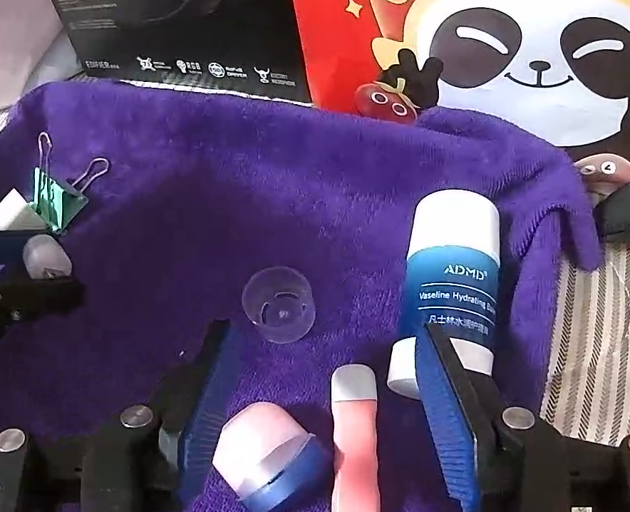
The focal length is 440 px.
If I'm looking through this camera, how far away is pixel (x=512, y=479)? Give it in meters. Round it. Roughly 0.07 meters
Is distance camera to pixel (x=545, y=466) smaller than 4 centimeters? No
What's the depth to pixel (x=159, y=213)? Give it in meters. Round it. Roughly 0.22 meters
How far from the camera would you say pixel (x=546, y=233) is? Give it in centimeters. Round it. Roughly 15 centimeters
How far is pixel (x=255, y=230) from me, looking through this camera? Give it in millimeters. Roughly 204 millimeters
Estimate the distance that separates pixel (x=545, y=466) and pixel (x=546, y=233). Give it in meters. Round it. Roughly 0.11 meters
